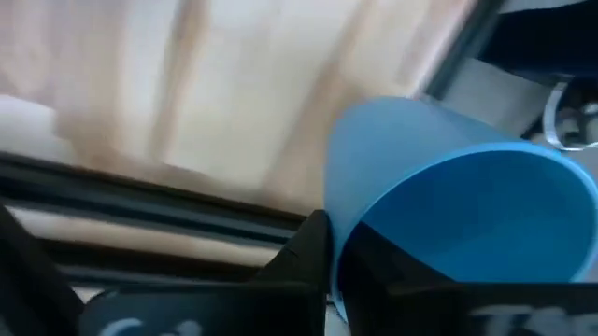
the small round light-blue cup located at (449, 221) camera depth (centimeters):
13.3
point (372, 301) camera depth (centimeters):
6.3
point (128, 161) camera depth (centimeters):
18.1
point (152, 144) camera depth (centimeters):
17.9
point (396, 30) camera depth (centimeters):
17.8
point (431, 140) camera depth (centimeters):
8.1
